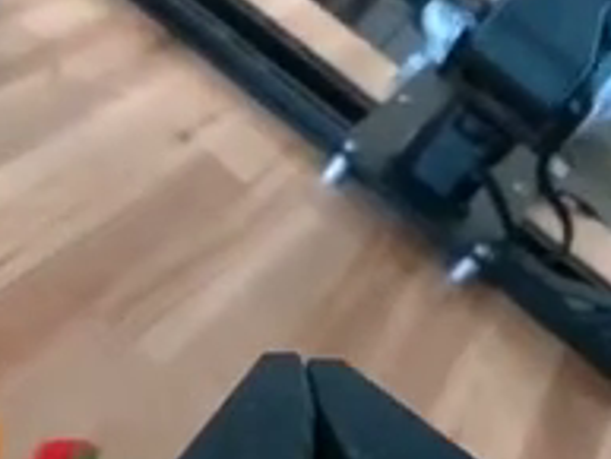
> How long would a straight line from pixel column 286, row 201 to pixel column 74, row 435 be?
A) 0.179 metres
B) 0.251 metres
B
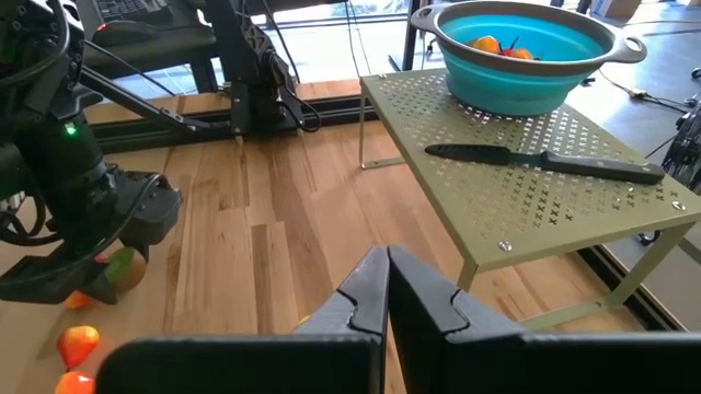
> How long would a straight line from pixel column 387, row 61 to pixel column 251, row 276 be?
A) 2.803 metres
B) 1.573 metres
A
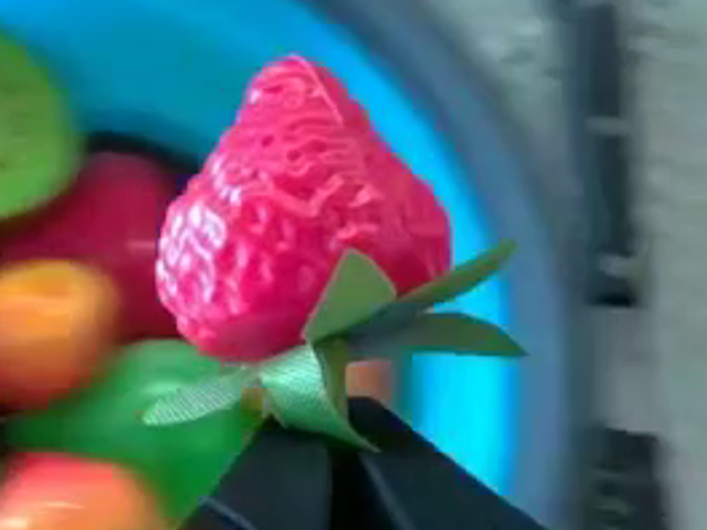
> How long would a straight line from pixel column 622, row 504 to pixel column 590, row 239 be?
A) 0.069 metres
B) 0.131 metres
A
